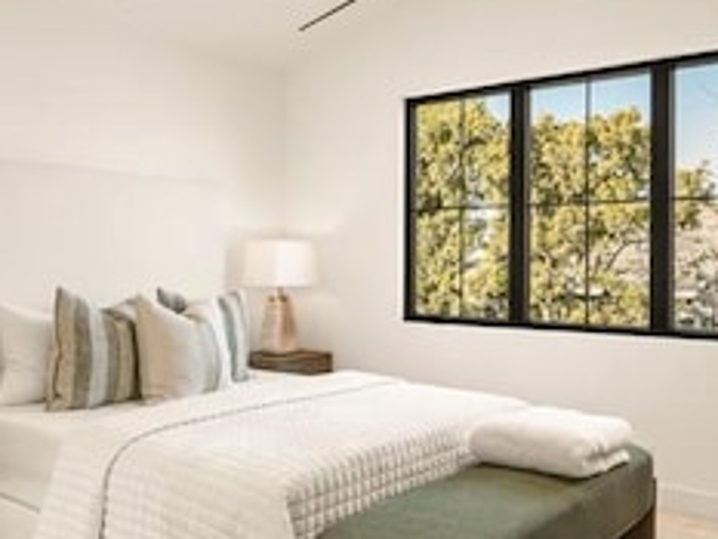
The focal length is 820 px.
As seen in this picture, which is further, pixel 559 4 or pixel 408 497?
pixel 559 4

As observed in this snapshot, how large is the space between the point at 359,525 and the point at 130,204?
2695mm

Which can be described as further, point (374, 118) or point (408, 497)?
point (374, 118)

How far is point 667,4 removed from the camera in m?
4.14

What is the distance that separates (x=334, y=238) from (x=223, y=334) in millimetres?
1639

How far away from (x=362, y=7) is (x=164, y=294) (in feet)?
7.18

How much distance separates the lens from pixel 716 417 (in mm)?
4091

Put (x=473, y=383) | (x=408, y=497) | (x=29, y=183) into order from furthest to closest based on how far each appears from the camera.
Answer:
(x=473, y=383)
(x=29, y=183)
(x=408, y=497)

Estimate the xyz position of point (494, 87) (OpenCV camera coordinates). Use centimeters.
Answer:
(76, -104, 479)

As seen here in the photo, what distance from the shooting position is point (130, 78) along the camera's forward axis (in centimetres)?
470

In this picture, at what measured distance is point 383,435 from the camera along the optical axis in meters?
2.89

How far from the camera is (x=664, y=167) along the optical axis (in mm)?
4276

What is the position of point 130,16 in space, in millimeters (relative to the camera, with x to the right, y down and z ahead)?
(-1288, -1411, 4534)

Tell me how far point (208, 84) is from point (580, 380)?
2.86m

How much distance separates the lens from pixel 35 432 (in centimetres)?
313

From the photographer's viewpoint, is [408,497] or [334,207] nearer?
[408,497]

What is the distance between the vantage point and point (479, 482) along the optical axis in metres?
2.89

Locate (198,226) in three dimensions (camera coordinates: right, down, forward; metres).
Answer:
(-0.99, -0.26, 4.94)

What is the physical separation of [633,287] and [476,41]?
5.42 ft

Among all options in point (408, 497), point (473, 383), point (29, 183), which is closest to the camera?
point (408, 497)

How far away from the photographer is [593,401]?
4.43 m

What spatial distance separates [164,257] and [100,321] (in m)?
1.20

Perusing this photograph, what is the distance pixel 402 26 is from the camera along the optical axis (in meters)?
5.11
